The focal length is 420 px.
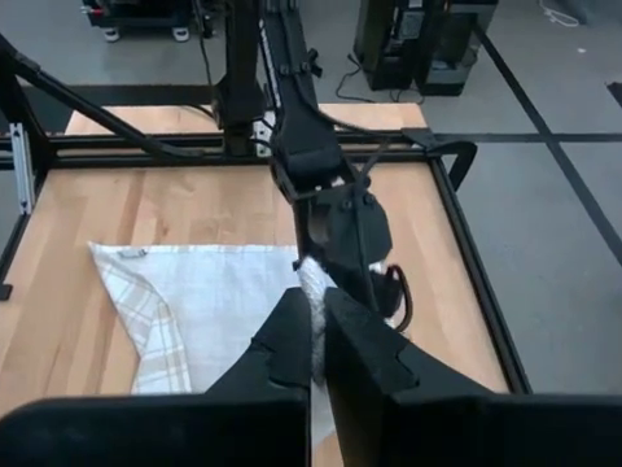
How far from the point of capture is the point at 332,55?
8.995 feet

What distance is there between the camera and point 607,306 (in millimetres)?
1758

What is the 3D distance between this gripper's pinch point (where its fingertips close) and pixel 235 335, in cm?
50.7

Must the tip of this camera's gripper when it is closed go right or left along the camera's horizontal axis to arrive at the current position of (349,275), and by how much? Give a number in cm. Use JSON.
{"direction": "right", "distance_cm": 3.4}

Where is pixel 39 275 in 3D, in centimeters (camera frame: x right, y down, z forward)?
(-42.3, 6.6, 61.6)

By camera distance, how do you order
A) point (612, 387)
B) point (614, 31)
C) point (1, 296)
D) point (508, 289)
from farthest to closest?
point (614, 31), point (508, 289), point (612, 387), point (1, 296)

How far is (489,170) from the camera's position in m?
2.21

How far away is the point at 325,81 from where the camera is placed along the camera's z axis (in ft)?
8.35

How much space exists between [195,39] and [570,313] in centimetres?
257.4

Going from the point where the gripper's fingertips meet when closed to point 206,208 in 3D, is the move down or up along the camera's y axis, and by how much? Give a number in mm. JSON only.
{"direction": "up", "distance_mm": 64}

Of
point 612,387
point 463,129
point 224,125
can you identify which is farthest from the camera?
point 463,129

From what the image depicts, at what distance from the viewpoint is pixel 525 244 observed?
1928 mm

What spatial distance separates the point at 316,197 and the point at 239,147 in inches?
16.73

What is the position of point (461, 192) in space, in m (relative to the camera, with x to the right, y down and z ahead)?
(0.724, -0.198, 2.093)

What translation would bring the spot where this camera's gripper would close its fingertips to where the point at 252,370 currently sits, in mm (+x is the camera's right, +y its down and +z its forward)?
(-10, 2, -46)

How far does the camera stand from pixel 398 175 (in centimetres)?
82.6

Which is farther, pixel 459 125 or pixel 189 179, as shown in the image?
pixel 459 125

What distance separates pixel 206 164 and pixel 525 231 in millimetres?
1662

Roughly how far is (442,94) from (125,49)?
6.541ft

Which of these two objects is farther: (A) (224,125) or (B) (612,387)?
(B) (612,387)

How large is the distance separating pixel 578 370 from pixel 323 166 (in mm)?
1577

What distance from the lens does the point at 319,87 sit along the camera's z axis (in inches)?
98.51

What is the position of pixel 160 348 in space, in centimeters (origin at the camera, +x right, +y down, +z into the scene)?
(-21.0, 15.9, 56.4)

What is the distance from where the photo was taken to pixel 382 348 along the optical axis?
75 mm

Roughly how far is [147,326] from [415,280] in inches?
16.28

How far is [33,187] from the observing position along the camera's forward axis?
702 mm
